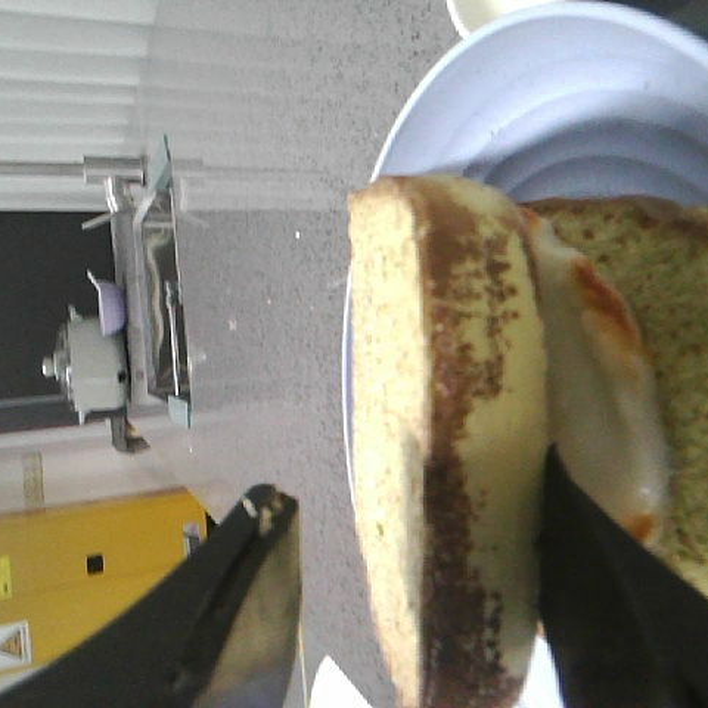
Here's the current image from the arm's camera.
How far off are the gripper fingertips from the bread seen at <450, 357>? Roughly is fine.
About 3 cm.
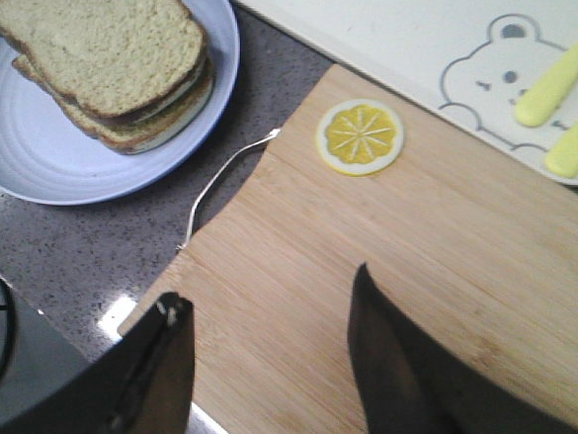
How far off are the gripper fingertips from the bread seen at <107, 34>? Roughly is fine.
About 29 cm.
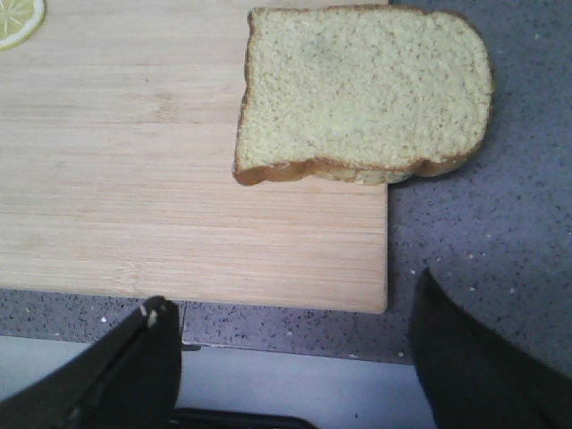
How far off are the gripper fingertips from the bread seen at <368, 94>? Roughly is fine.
About 17 cm.
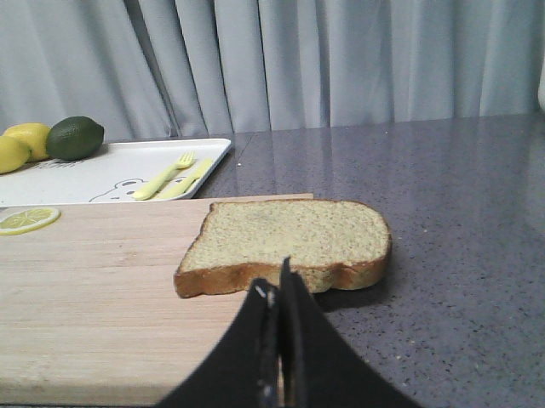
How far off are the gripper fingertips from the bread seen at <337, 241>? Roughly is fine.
About 17 cm.
